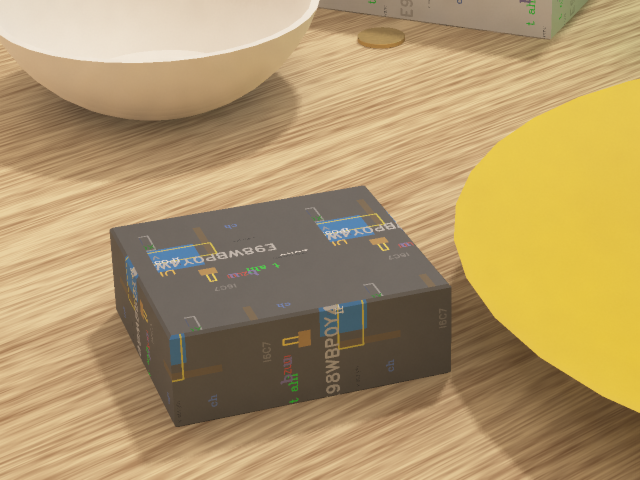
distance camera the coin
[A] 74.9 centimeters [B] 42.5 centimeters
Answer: [A] 74.9 centimeters
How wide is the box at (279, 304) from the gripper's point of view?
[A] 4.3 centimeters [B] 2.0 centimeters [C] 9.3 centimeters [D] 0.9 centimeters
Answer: [C] 9.3 centimeters
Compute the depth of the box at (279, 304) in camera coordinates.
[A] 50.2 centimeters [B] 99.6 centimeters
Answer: [A] 50.2 centimeters
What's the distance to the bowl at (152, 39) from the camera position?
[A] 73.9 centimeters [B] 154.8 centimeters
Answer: [A] 73.9 centimeters
